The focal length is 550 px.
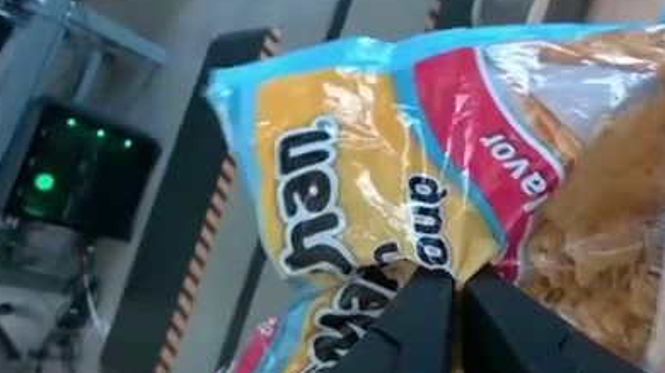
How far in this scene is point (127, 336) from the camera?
2.03m

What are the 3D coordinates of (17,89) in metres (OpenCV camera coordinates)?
(-1.146, -0.358, 2.181)

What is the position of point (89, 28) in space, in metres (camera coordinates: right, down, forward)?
(-0.968, -0.640, 2.359)

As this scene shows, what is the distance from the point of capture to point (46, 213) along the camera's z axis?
7.002 ft

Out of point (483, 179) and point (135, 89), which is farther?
point (135, 89)

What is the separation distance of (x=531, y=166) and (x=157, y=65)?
2.77 meters

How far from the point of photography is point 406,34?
5.074ft

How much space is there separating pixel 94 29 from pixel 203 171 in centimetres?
81.5

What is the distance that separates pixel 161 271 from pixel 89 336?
1.492 ft

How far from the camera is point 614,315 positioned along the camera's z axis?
0.10m

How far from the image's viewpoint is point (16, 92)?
7.146ft

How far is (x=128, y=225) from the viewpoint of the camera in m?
2.26

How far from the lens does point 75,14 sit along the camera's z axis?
2307 mm

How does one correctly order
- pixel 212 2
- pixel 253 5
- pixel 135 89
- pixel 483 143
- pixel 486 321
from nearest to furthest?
1. pixel 486 321
2. pixel 483 143
3. pixel 253 5
4. pixel 212 2
5. pixel 135 89

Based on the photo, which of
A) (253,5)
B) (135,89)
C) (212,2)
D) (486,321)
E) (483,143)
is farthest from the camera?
(135,89)

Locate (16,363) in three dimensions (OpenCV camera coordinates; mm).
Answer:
(-1323, 751, 2493)

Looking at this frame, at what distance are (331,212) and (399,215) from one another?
0.045 feet

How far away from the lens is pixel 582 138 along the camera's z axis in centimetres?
9.6

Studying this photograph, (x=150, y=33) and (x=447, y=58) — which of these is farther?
(x=150, y=33)

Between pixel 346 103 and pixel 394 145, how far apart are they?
0.048 feet

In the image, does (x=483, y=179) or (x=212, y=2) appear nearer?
(x=483, y=179)

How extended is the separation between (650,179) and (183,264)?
6.410ft

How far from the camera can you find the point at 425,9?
5.018 feet
